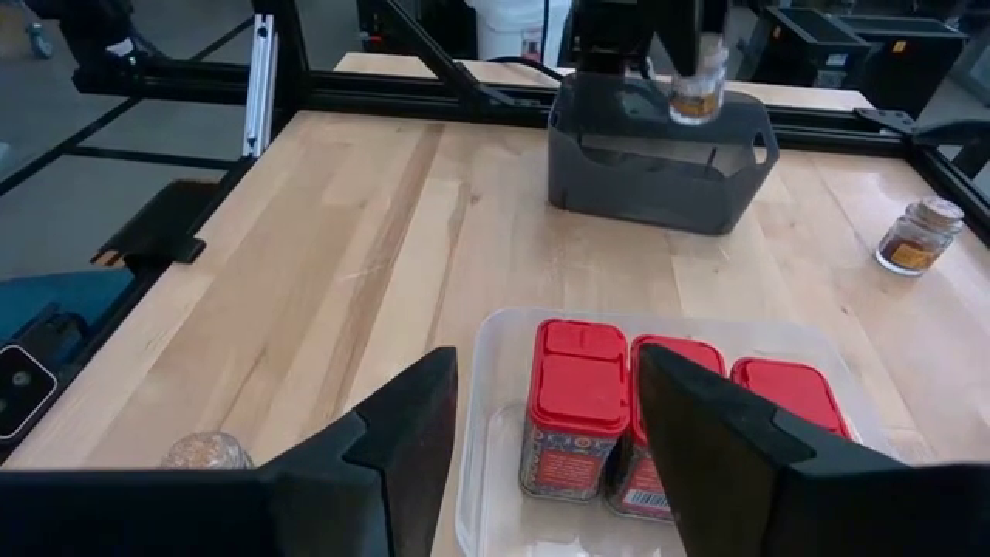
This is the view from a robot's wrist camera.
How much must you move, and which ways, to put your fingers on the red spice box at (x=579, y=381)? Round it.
right: 3 cm; down: 8 cm; forward: 11 cm
